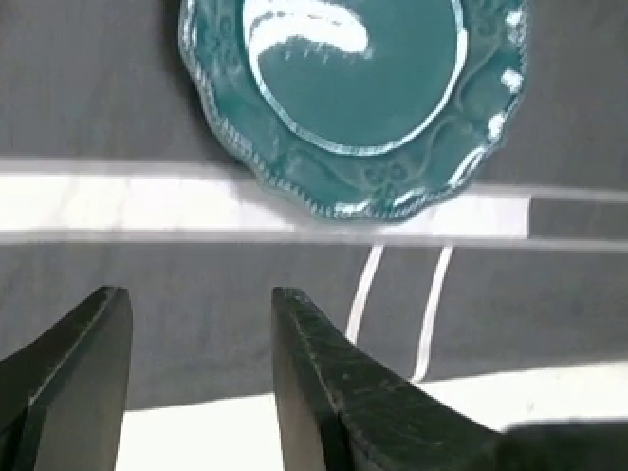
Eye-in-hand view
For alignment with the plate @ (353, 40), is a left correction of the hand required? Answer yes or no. no
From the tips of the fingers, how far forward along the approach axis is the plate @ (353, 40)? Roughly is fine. Close to 0.24 m.
